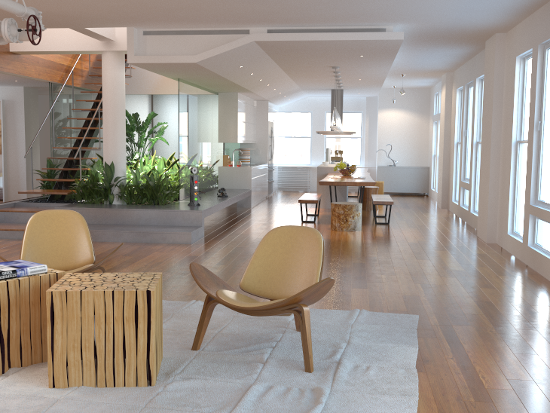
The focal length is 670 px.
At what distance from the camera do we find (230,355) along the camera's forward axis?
3960 mm

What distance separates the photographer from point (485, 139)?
9.09 metres

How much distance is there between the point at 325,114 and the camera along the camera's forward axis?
1809 cm

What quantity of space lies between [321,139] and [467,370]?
47.7 feet

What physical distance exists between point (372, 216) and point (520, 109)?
4285 mm

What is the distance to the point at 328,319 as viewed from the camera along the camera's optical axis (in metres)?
4.89

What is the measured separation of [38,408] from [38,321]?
2.39 feet

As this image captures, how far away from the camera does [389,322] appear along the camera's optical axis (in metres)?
4.82

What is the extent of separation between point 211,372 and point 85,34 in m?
6.53

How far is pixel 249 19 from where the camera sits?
307 inches

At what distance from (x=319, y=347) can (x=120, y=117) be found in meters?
6.46

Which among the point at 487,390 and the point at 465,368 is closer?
the point at 487,390

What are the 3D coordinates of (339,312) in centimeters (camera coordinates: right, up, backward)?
(49, -81, -509)

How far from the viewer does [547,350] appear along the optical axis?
4.22 metres

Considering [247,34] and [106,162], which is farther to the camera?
[106,162]

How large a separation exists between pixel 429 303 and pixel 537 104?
115 inches

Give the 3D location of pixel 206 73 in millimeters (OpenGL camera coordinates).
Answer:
(-988, 1904, -9591)

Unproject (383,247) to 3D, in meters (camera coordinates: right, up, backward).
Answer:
(1.35, -0.51, -8.35)

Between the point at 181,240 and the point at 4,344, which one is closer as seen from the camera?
the point at 4,344

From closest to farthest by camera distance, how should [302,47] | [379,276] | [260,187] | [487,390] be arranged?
[487,390] < [379,276] < [302,47] < [260,187]

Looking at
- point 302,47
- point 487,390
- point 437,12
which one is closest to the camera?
point 487,390

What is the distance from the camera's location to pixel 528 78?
7859mm

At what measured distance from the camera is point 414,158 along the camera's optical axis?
17.3m
